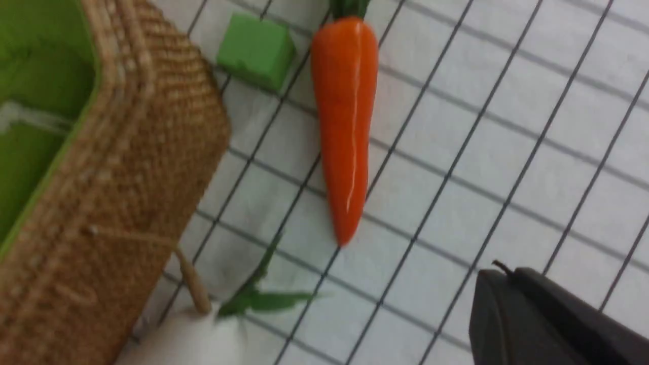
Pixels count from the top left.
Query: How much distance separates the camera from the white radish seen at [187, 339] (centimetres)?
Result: 28.3 centimetres
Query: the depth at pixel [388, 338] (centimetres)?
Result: 29.6 centimetres
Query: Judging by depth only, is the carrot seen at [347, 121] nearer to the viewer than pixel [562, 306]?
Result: No
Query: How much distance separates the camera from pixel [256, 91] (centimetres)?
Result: 32.1 centimetres
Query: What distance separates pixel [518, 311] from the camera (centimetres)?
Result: 9.5 centimetres
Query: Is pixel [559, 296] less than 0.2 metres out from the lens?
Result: Yes
